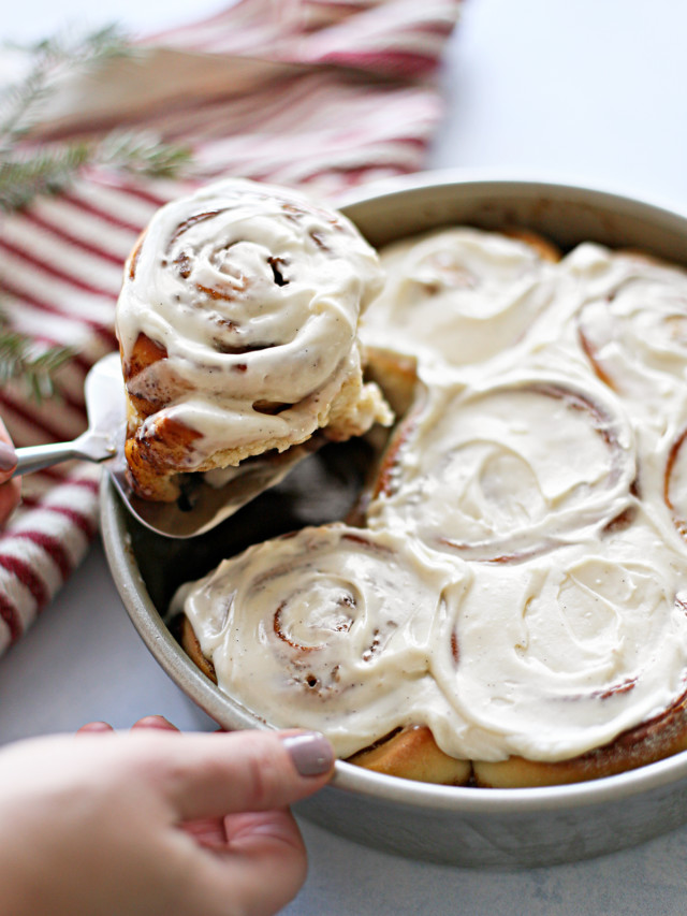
The breadth of the frosted cinnamon roll at pixel [243, 332] is about 3.2 in.
The frosted cinnamon roll at pixel [243, 332] has a depth from the camera of 13.9 in.
